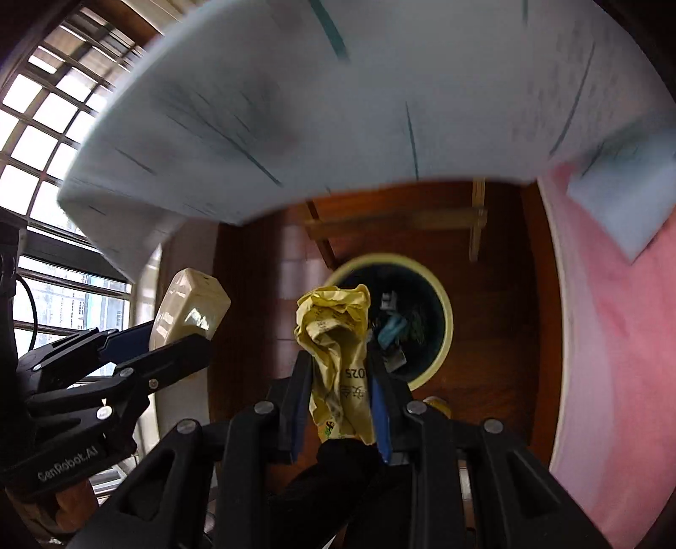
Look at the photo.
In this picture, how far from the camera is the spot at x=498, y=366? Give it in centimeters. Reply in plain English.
Depth: 52.7 centimetres.

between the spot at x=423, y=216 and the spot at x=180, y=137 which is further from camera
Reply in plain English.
It's the spot at x=423, y=216.

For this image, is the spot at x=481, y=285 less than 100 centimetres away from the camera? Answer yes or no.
yes

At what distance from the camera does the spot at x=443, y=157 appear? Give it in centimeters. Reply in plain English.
It's 15.4 centimetres away.

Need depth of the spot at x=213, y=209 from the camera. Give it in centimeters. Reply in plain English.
About 22.3 centimetres.

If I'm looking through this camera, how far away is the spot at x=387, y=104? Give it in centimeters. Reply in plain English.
It's roughly 10.9 centimetres from the lens.

